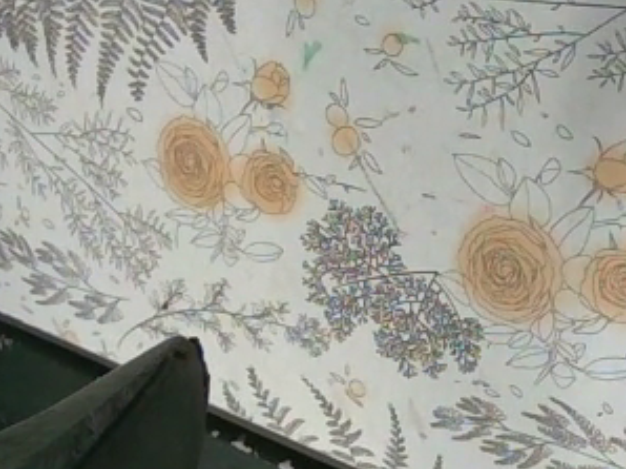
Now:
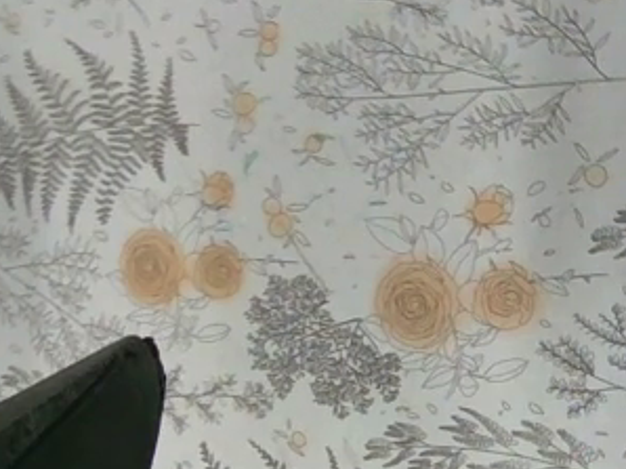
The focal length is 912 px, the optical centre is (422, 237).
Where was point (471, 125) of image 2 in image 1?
[606, 54]
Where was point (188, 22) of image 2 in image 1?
out of view
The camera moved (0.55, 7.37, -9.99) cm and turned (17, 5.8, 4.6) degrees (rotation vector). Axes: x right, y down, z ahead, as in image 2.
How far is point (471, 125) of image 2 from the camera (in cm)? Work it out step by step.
Match in image 1: (606, 54)
Lens distortion: small
With the camera's turn undone = (606, 54) rotated by (-17, -5.8, -4.6) degrees = (505, 318)
Shift in y = 318 − 125 = 193 px
Pixels from centre = 318 − 237 = 81 px
Depth = (focal length × move down − pixels from centre × move ahead) / shift = (912 × 7.37 − 81 × (-9.99)) / 193 = (6721.44 − (-809.19)) / 193 = 7530.63 / 193 = 39.0 cm
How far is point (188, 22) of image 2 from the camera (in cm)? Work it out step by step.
Match in image 1: out of view, so can't triangulate
Estimated depth ≈ 44.6 cm
